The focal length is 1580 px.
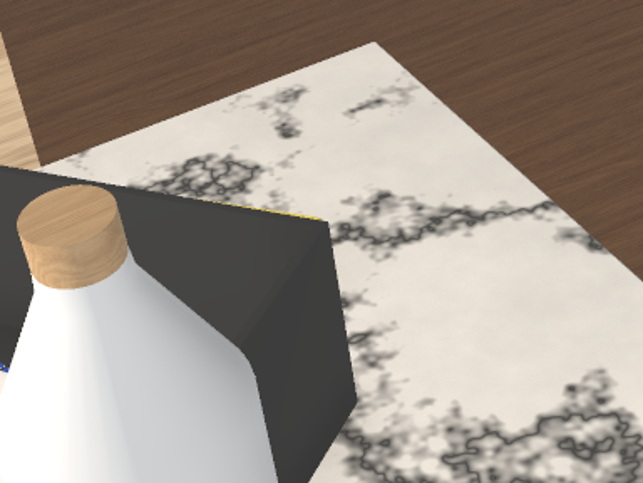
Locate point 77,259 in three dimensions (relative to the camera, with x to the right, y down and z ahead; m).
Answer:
(-0.070, 0.005, 0.454)

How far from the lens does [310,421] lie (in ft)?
2.573

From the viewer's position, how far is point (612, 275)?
2.927 ft

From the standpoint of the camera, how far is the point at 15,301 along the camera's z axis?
90.4 cm

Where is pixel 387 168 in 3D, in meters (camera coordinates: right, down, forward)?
(0.042, -0.046, 1.004)

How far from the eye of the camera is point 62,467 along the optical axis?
476mm

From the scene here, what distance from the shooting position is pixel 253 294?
31.97 inches

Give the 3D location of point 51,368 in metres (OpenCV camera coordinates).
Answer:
(-0.081, 0.038, 0.472)

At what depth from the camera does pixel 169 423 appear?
1.561 feet

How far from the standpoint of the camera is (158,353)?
0.475 meters

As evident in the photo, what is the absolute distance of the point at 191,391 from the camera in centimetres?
48.1

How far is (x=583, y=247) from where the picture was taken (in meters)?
0.915
